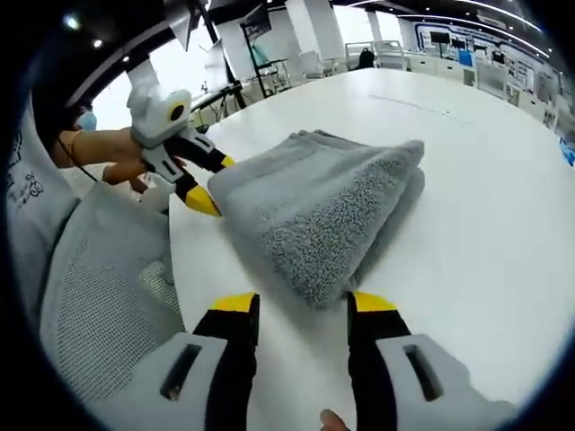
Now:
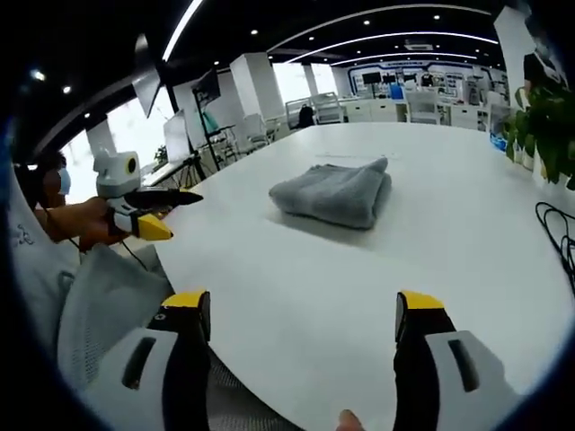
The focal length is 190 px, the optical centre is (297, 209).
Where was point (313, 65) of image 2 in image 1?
[377, 13]
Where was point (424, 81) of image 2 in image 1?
[495, 57]
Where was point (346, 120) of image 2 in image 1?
[409, 71]
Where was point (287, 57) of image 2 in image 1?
[349, 2]
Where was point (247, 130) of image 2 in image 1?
[303, 67]
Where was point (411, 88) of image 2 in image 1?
[480, 58]
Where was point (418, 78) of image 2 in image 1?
[488, 52]
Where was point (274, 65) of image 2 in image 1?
[335, 7]
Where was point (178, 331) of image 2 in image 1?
on the gripper
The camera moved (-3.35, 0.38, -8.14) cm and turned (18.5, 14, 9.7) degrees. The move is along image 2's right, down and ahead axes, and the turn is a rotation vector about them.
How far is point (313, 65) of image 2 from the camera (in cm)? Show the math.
Match in image 1: (377, 13)
Lens distortion: too large to triangulate
Estimated depth ≈ 531.2 cm
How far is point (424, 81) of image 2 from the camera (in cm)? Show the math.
Match in image 1: (495, 57)
Lens distortion: too large to triangulate
Estimated depth ≈ 366.4 cm
